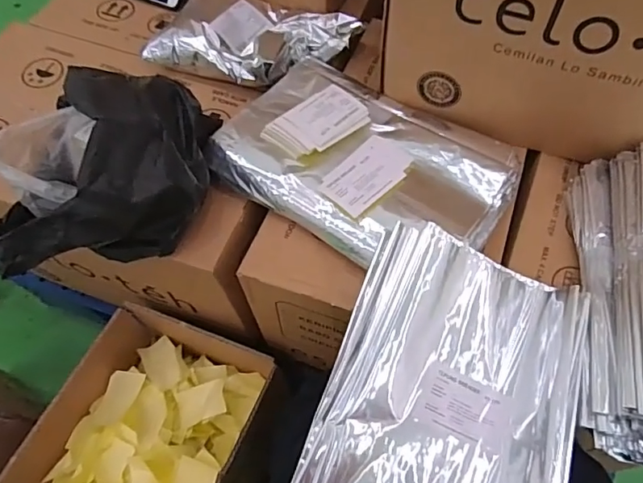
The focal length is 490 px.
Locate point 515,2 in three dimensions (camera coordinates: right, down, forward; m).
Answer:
(0.184, -0.226, 0.449)

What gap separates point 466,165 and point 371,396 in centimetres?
26.5

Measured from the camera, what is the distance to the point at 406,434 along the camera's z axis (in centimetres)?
42.1

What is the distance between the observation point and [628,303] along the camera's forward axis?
434 millimetres

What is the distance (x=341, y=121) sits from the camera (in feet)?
1.817

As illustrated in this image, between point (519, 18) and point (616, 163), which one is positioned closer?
point (519, 18)

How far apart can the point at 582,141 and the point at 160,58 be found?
0.546 metres

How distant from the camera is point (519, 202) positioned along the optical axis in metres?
0.561

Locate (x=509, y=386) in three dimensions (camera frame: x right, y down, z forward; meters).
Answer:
(0.174, 0.133, 0.439)

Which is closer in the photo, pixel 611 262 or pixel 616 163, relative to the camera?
pixel 611 262

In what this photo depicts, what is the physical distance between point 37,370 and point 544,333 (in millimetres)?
950

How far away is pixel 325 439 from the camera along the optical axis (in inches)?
16.40

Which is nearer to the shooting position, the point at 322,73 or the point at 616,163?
the point at 616,163

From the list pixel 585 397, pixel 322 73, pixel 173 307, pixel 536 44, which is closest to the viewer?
pixel 585 397

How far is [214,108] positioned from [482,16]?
34.6 centimetres

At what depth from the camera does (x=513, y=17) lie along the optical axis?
461 millimetres

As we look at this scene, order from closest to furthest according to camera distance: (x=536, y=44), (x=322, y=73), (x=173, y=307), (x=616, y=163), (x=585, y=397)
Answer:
(x=585, y=397) → (x=536, y=44) → (x=616, y=163) → (x=322, y=73) → (x=173, y=307)

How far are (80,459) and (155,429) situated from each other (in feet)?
0.323

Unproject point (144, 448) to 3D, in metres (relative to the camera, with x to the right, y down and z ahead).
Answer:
(-0.236, 0.277, 0.676)

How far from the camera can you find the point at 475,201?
507 millimetres

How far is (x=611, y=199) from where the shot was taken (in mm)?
514

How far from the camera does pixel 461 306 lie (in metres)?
0.460

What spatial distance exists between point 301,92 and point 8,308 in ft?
2.756
